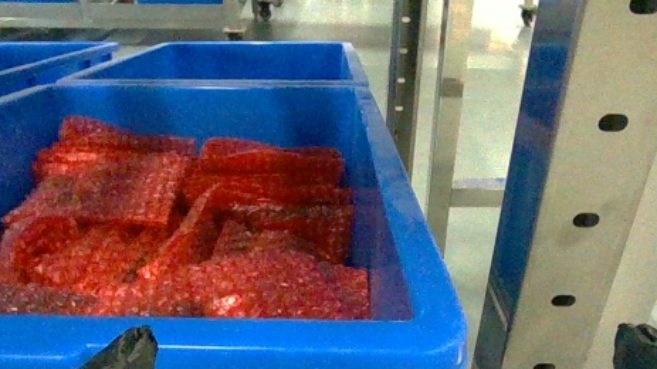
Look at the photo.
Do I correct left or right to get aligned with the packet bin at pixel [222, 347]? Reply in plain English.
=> Left!
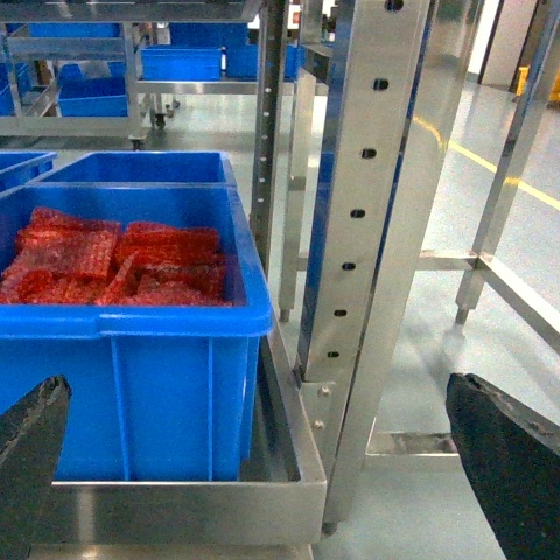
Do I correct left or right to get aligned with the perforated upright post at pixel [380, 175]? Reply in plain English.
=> Right!
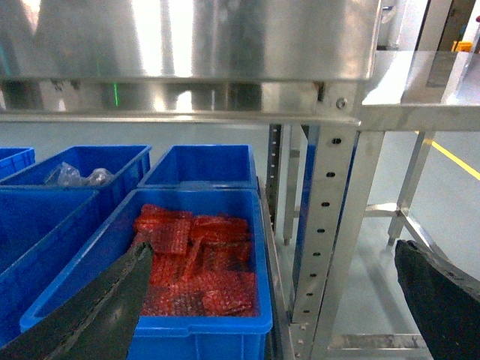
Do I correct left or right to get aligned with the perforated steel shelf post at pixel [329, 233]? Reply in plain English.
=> Right!
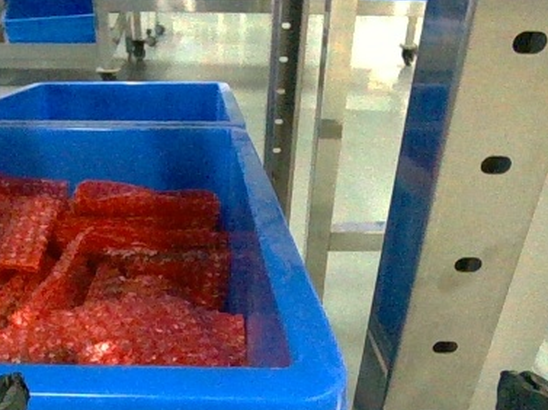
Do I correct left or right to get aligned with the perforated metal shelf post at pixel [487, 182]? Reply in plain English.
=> Right!
